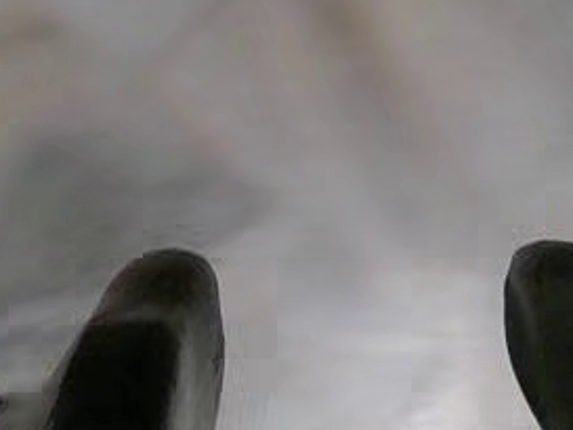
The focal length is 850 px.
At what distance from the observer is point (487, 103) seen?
28.00 inches

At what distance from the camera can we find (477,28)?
72.1 cm

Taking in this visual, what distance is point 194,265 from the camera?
0.320ft

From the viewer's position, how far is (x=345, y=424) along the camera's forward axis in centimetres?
63.8

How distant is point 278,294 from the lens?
0.653m

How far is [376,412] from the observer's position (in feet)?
2.103
